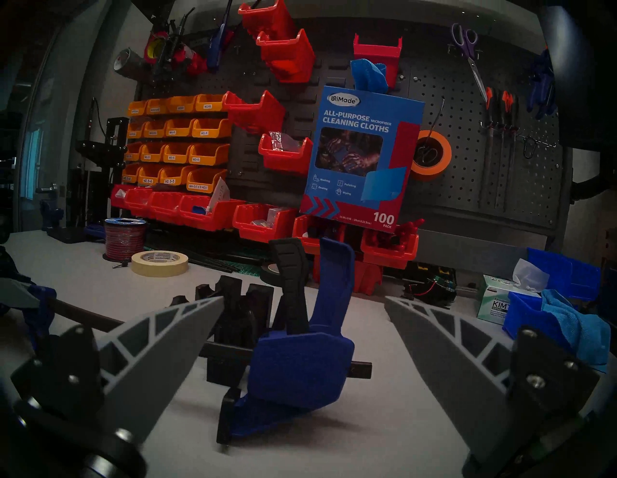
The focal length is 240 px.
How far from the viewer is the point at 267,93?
1.651ft

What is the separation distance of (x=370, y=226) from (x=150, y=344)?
0.41m

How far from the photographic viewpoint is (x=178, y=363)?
0.240ft

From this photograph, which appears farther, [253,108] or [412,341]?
[253,108]

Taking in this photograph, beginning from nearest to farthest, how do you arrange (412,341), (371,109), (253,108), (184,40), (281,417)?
(412,341)
(281,417)
(371,109)
(253,108)
(184,40)

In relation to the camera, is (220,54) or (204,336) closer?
(204,336)

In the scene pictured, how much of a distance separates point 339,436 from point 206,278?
38.9 centimetres

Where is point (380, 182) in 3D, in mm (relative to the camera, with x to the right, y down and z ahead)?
(135, -96, 408)

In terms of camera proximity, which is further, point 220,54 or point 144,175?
point 144,175

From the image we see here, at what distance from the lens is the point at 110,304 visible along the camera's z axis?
306 millimetres

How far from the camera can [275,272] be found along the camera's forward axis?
507mm

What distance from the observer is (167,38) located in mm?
558

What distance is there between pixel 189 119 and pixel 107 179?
34.2 cm

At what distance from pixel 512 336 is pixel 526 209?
35.1 centimetres

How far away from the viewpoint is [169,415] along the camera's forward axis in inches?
6.44

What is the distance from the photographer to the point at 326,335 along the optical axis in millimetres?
166

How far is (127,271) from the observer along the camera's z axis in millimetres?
434

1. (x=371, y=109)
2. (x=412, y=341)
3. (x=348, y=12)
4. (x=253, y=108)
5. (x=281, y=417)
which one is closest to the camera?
(x=412, y=341)

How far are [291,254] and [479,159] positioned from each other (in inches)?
23.76

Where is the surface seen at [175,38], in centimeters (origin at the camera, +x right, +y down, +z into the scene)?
(-36.6, -56.6, 55.3)

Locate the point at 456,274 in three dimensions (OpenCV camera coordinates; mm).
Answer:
(475, 116, 687)

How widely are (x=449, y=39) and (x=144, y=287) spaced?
3.015ft

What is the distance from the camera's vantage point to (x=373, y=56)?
45.0 cm
